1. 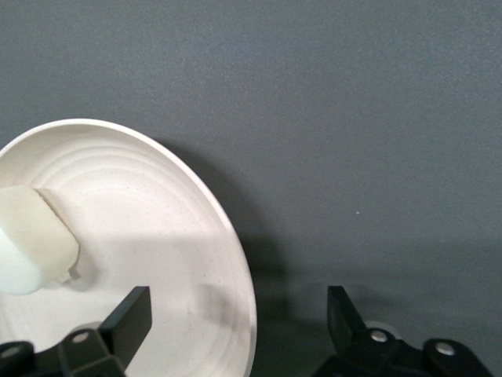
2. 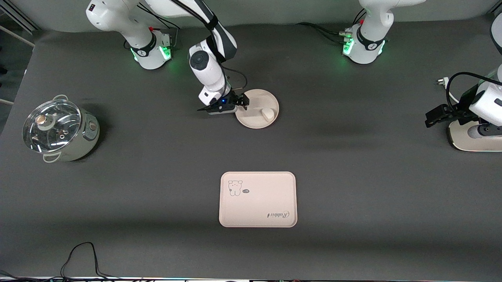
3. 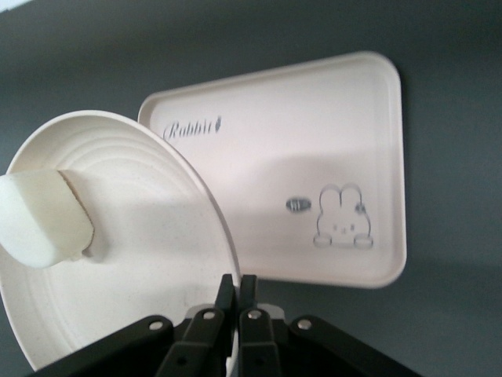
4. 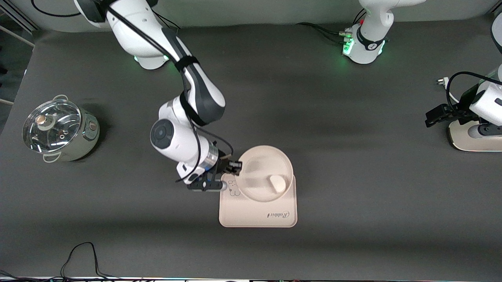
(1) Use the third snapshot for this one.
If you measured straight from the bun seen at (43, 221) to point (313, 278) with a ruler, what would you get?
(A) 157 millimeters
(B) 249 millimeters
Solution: B
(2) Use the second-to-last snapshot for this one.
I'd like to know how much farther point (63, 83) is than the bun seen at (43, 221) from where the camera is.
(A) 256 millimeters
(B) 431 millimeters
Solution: A
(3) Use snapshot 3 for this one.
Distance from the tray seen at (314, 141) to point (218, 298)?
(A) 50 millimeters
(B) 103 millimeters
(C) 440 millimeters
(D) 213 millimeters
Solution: D
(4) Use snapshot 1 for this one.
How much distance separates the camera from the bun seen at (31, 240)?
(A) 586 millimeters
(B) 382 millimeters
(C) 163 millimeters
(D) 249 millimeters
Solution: C
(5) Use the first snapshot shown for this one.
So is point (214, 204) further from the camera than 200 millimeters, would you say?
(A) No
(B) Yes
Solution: A
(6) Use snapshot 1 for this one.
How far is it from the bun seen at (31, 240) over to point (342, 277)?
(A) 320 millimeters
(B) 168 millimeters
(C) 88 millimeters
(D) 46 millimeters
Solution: B
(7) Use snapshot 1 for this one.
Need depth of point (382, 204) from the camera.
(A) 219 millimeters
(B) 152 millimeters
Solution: B
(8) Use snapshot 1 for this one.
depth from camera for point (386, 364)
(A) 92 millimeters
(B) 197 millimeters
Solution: A
